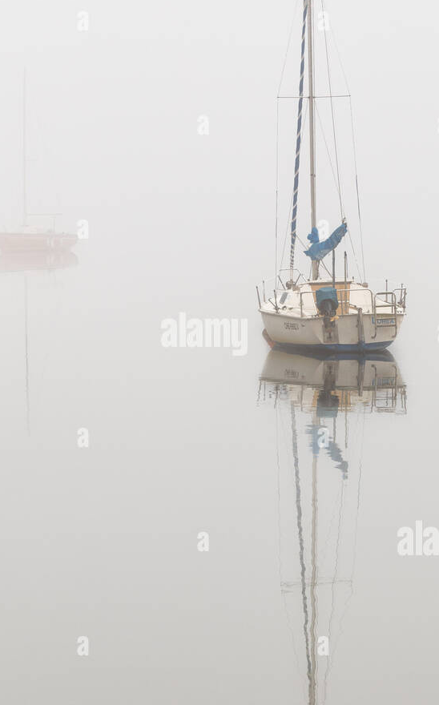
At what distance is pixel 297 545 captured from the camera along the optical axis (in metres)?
11.3

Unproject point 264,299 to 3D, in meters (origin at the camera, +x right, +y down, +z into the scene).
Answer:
(0.91, -1.08, 28.06)

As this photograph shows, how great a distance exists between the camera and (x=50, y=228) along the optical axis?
7050 centimetres

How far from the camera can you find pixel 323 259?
1053 inches

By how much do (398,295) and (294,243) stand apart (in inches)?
437

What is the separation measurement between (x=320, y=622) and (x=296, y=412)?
8584mm

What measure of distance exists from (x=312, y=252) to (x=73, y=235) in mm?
44579

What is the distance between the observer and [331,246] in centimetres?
2595

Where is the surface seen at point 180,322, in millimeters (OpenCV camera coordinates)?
(-858, -663, 30614)

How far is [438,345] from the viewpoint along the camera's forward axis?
2735cm

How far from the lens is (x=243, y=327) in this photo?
31.8 m

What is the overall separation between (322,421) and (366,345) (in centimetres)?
812

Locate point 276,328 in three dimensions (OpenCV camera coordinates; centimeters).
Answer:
(106, -45, 2580)

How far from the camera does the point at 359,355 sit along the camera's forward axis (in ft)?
82.2

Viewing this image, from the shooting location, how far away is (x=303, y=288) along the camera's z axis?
25.6m

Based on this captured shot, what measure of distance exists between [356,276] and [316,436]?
3071cm

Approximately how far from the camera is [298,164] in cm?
2883

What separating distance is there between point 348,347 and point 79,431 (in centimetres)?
923
